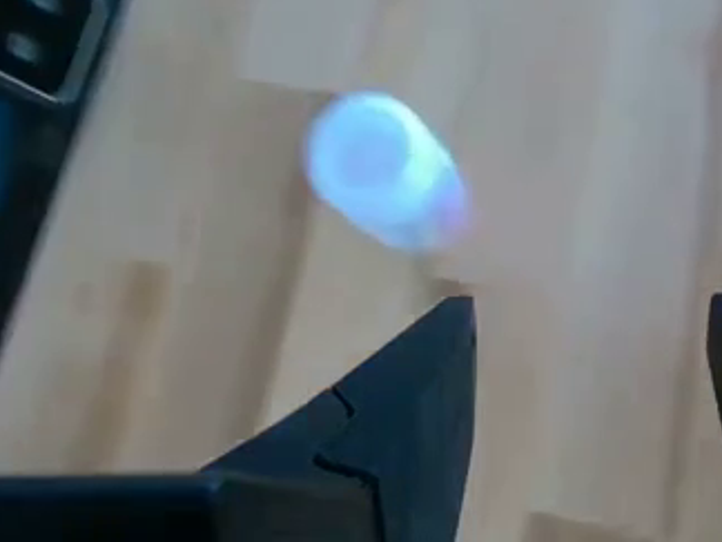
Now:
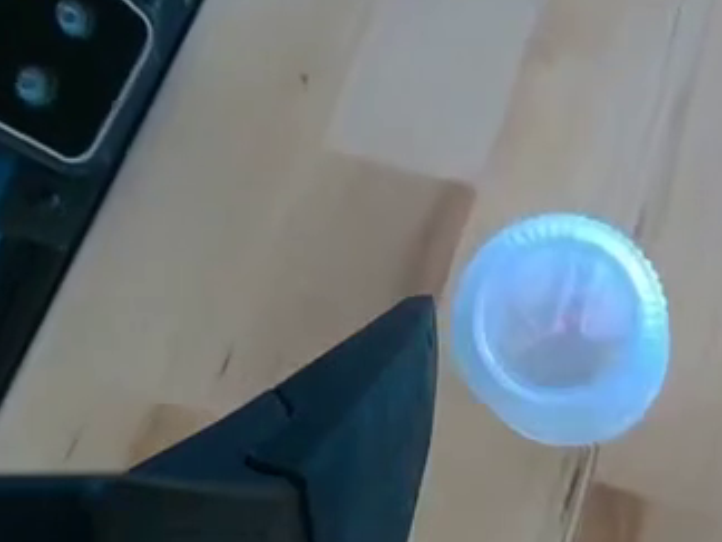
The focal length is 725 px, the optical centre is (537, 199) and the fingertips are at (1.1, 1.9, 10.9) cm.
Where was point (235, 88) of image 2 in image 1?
[165, 37]
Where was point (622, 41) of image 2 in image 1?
out of view
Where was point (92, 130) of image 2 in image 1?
[61, 78]
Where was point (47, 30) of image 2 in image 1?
[24, 6]
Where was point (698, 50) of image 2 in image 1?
out of view
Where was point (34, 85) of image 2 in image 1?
[20, 47]
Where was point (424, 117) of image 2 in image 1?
[304, 48]
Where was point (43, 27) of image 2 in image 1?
[20, 4]
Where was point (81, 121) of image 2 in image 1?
[55, 72]
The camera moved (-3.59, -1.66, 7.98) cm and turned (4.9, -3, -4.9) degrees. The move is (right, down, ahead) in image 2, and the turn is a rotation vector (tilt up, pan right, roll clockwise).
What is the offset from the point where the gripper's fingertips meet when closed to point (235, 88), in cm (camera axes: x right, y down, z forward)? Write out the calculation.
Match in image 1: (165, 37)
Lens distortion: small, but the shift is too small to rely on once the turn is undone
Depth by eye ≈ 19.2 cm
Right of the camera = (x - centre x) · depth / focal length = (235 - 537) · 19.2 / 725 = -8.0 cm
Down from the camera = (y - centre y) · depth / focal length = (88 - 199) · 19.2 / 725 = -2.9 cm
From the fingertips = (right, down, depth) - fingertips = (-8.0, -2.9, 19.2) - (1.1, 1.9, 10.9) = (-9.1, -4.8, 8.3) cm
Would the fingertips close on that exact spot? no
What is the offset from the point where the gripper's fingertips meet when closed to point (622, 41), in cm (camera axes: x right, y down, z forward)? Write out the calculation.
Match in image 1: out of view, so can't triangulate
Depth by eye ≈ 18.4 cm
Right of the camera = (x - centre x) · depth / focal length = (622 - 537) · 18.4 / 725 = 2.2 cm
Down from the camera = (y - centre y) · depth / focal length = (41 - 199) · 18.4 / 725 = -4.0 cm
From the fingertips = (right, down, depth) - fingertips = (2.2, -4.0, 18.4) - (1.1, 1.9, 10.9) = (1.1, -5.9, 7.5) cm
Would the fingertips close on that exact spot? no
